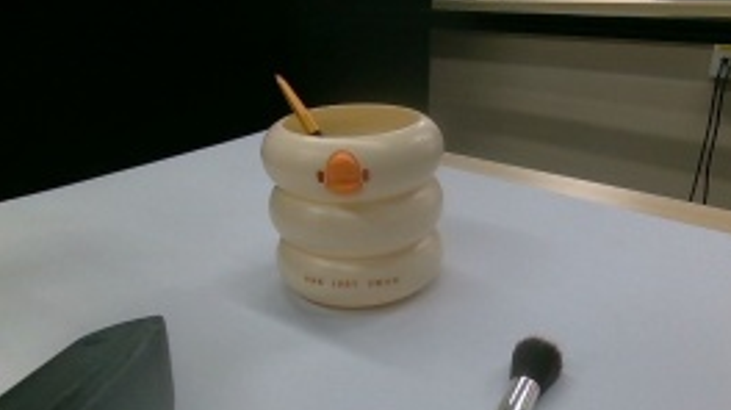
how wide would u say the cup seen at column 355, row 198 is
Roughly 9.7 cm.
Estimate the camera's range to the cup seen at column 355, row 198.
Roughly 30.8 cm.
